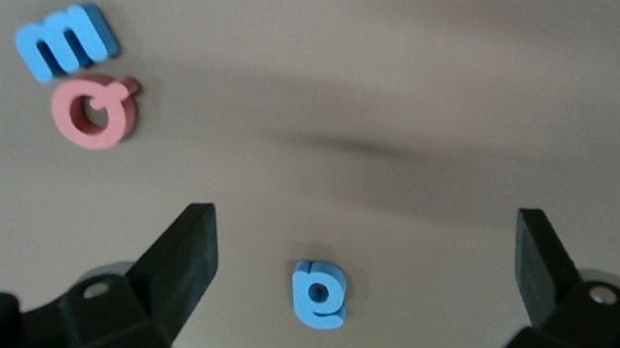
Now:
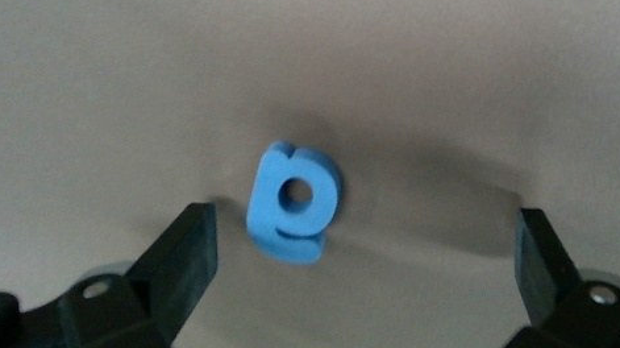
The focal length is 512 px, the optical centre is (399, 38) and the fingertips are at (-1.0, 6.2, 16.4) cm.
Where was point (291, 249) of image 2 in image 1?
[325, 321]
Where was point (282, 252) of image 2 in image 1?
[320, 324]
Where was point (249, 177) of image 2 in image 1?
[289, 289]
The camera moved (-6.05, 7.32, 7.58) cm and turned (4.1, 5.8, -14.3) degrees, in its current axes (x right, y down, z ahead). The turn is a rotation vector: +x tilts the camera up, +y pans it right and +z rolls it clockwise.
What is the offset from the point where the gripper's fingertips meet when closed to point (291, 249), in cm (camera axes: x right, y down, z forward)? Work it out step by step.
Match in image 1: (325, 321)
Lens distortion: small
Without the rotation = (325, 321) rotated by (-4.1, -5.8, 14.3) degrees = (189, 343)
Parallax in x = 189 - 291 = -102 px
Pixels from centre = 189 - 399 = -210 px
Depth = (focal length * move right - pixels from centre * move ahead) / parallax = (512 * (-6.05) - (-210) * 7.58) / (-102) = (-3097.6 - (-1591.8)) / (-102) = -1505.8 / (-102) = 14.8 cm
Right of the camera = (x - centre x) * depth / focal length = (291 - 399) * 14.8 / 512 = -3.1 cm
Down from the camera = (y - centre y) * depth / focal length = (249 - 38) * 14.8 / 512 = 6.1 cm
From the fingertips = (right, down, depth) - fingertips = (-3.1, 6.1, 14.8) - (-1.0, 6.2, 16.4) = (-2.1, -0.1, -1.6) cm
Between the fingers? maybe
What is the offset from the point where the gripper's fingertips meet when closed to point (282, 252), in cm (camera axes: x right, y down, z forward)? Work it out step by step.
Match in image 1: (320, 324)
Lens distortion: small
Without the rotation = (320, 324) rotated by (-4.1, -5.8, 14.3) degrees = (183, 345)
Parallax in x = 183 - 282 = -99 px
Pixels from centre = 183 - 399 = -216 px
Depth = (focal length * move right - pixels from centre * move ahead) / parallax = (512 * (-6.05) - (-216) * 7.58) / (-99) = (-3097.6 - (-1637.28)) / (-99) = -1460.32 / (-99) = 14.8 cm
Right of the camera = (x - centre x) * depth / focal length = (282 - 399) * 14.8 / 512 = -3.4 cm
Down from the camera = (y - centre y) * depth / focal length = (252 - 38) * 14.8 / 512 = 6.2 cm
From the fingertips = (right, down, depth) - fingertips = (-3.4, 6.2, 14.8) - (-1.0, 6.2, 16.4) = (-2.4, 0.0, -1.6) cm
Between the fingers? maybe
